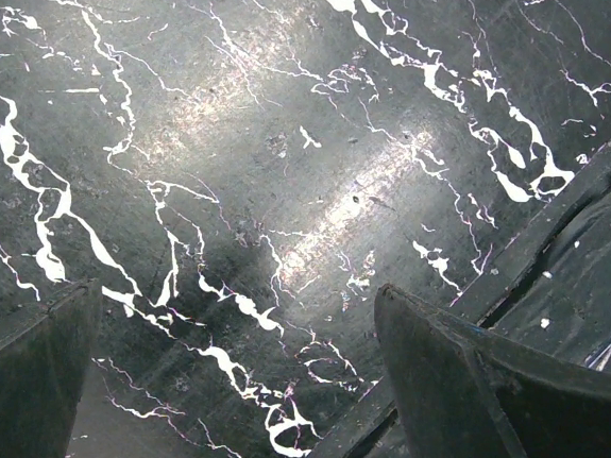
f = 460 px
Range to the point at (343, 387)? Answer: 27.7 centimetres.
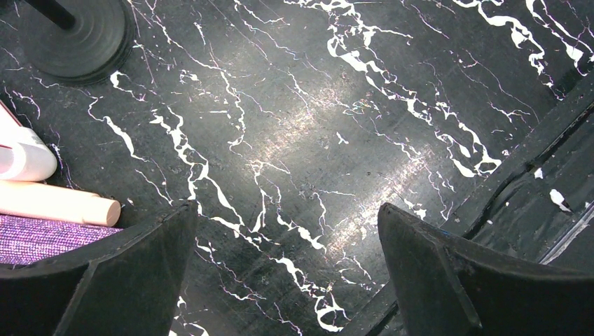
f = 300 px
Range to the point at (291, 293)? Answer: 29.2 centimetres.
